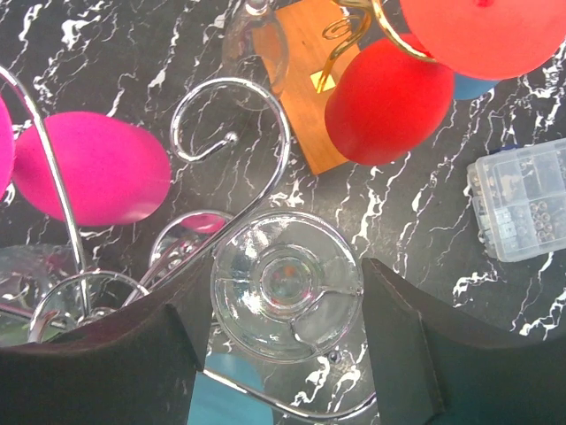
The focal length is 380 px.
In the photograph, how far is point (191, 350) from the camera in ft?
0.347

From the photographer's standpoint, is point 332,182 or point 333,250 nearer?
point 333,250

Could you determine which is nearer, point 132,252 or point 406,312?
point 406,312

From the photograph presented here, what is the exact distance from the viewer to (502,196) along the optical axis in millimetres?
468

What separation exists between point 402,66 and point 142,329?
0.659 ft

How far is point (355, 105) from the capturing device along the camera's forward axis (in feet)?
0.832

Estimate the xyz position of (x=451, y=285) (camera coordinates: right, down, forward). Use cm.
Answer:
(22.2, 9.6, 49.6)

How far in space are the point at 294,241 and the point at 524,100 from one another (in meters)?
0.522

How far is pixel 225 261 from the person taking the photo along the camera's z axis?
14.2 centimetres

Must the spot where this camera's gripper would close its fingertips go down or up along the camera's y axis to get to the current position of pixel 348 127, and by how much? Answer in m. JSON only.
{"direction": "up", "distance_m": 0.081}

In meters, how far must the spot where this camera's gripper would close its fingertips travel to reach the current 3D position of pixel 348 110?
0.152

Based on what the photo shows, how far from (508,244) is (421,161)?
150 millimetres

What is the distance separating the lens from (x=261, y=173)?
19.49 inches

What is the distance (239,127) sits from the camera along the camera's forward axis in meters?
0.497

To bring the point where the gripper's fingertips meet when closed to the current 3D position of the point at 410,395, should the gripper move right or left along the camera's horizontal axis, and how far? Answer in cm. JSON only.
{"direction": "right", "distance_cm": 2.6}

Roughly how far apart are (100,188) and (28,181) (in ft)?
0.123

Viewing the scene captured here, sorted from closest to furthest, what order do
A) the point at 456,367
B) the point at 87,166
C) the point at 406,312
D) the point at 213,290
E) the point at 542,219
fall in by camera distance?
the point at 456,367 < the point at 406,312 < the point at 213,290 < the point at 87,166 < the point at 542,219

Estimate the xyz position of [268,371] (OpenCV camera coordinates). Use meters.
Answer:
(-0.018, 0.201, 0.483)

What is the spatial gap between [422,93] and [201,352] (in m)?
0.189

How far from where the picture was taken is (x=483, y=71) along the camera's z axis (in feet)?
0.497

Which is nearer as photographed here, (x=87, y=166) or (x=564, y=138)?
(x=87, y=166)

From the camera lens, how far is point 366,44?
50.5 cm

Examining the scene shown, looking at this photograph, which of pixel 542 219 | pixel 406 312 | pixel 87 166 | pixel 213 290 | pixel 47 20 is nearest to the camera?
pixel 406 312

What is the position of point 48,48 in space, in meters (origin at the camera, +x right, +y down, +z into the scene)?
(-0.298, -0.208, 0.493)

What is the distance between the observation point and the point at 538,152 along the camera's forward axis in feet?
1.536

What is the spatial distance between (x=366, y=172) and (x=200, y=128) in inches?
8.73

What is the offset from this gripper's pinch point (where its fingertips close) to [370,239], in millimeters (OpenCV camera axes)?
(111, 14, 347)
